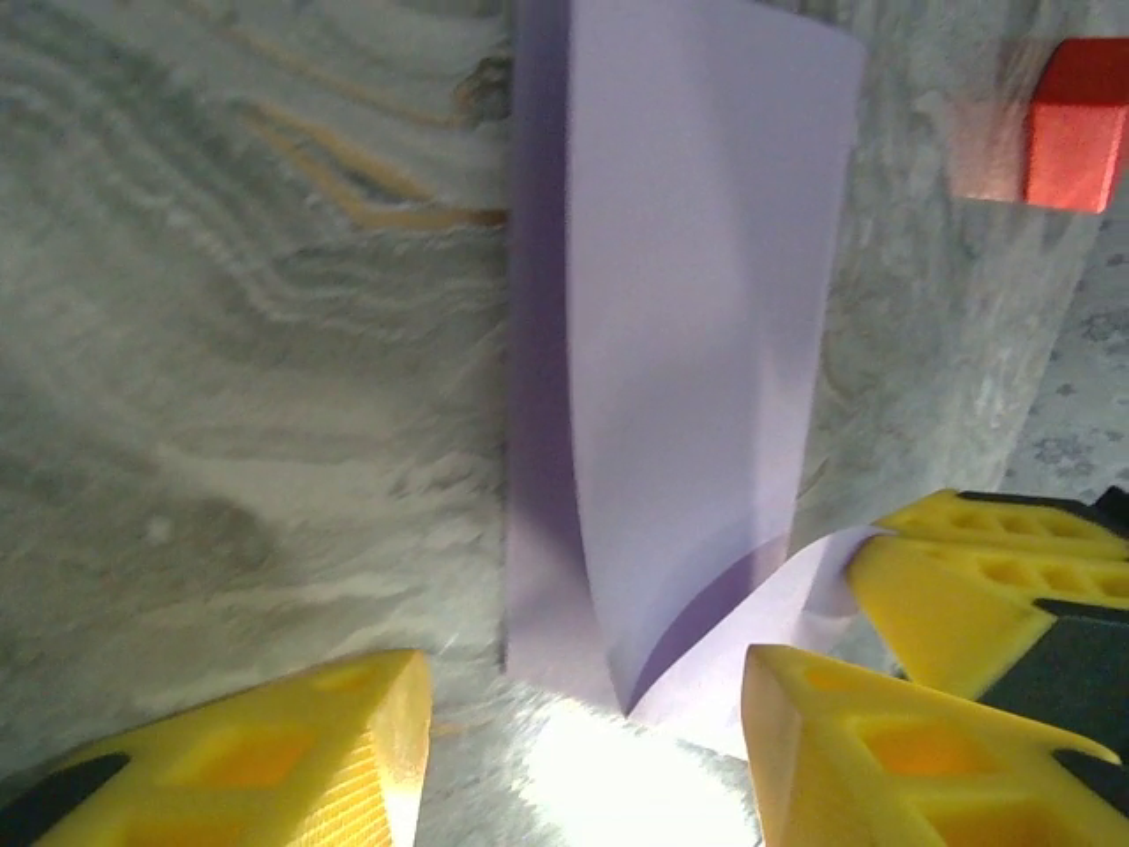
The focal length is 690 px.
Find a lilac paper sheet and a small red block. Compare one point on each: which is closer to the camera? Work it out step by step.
Lilac paper sheet: at (708, 115), depth ≈ 10.7 cm
Small red block: at (1080, 104), depth ≈ 24.2 cm
Comparison: 10.7 < 24.2
Closer: lilac paper sheet
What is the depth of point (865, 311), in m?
0.192
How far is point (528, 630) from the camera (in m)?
0.117
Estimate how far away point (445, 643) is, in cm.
10.3
